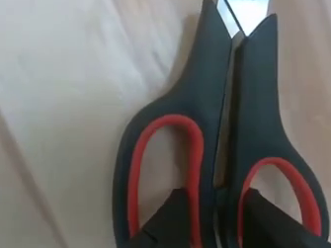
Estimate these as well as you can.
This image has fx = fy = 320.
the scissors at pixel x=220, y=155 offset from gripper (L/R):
3mm right
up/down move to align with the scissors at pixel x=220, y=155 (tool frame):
15mm up
